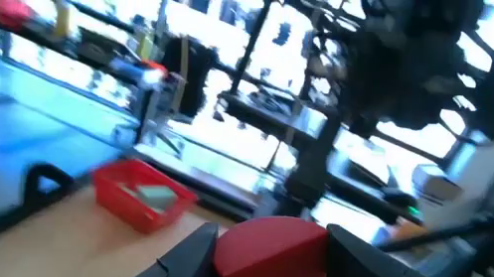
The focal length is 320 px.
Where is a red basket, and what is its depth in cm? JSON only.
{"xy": [131, 173], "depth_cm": 61.0}
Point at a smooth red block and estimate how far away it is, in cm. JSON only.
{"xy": [270, 248], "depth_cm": 9.0}
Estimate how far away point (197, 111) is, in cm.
293.6
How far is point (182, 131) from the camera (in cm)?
349.3
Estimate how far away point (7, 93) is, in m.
3.051
